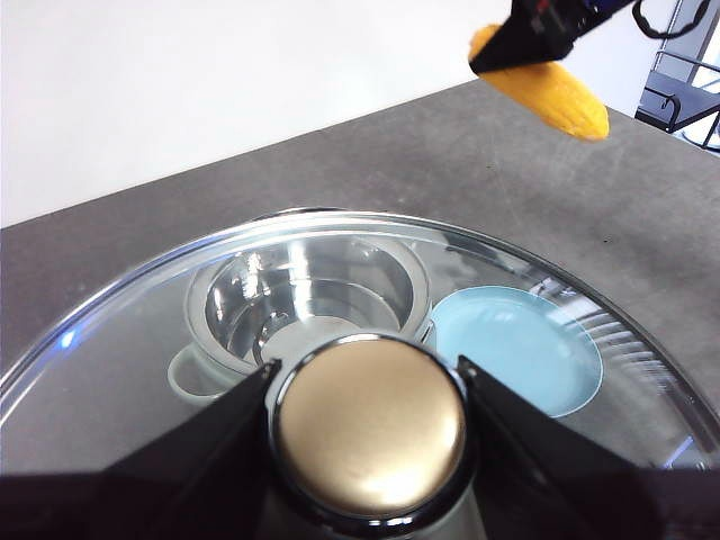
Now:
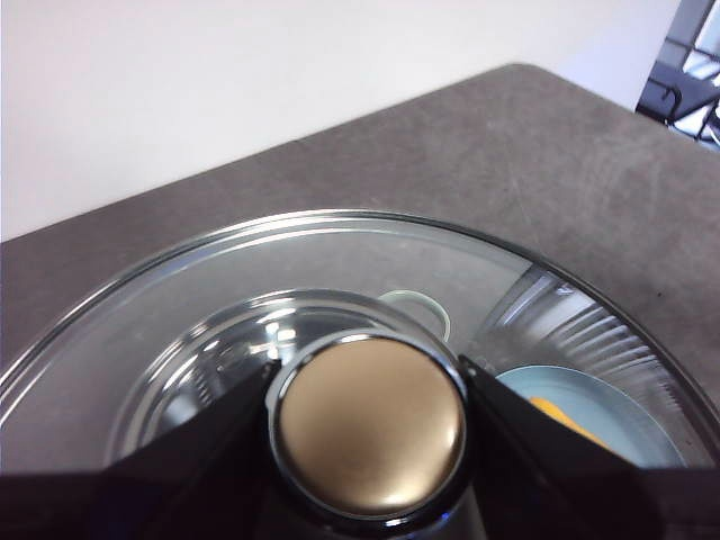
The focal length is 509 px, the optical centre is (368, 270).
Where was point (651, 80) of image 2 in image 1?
[649, 89]
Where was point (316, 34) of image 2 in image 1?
[334, 42]
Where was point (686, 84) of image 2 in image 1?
[686, 94]
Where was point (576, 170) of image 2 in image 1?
[550, 152]
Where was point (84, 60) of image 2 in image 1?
[157, 59]
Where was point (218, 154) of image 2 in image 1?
[255, 139]
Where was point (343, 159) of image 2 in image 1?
[356, 144]
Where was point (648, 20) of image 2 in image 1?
[638, 34]
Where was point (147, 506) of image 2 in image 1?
on the gripper
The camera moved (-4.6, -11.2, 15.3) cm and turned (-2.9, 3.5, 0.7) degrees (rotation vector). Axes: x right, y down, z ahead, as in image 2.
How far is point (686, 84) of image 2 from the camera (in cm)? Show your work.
Same point in image 1: (686, 94)
Lens distortion: small
Without the rotation = (686, 94) rotated by (2.9, -3.5, -0.7) degrees = (647, 68)
Disparity in x = 647 - 686 = -39 px
Pixels from centre = 647 - 368 = 279 px
Depth = (focal length · move right - pixels from centre · move ahead) / disparity = (509 · (-4.6) - 279 · 15.3) / (-39) = (-2341.4 - 4268.7) / (-39) = -6610.1 / (-39) = 169.5 cm
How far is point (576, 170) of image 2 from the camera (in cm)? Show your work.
Same point in image 1: (550, 152)
Lens distortion: small
Without the rotation = (550, 152) rotated by (2.9, -3.5, -0.7) degrees = (516, 125)
Disparity in x = 516 - 576 = -60 px
Pixels from centre = 516 - 368 = 148 px
Depth = (focal length · move right - pixels from centre · move ahead) / disparity = (509 · (-4.6) - 148 · 15.3) / (-60) = (-2341.4 - 2264.4) / (-60) = -4605.8 / (-60) = 76.8 cm
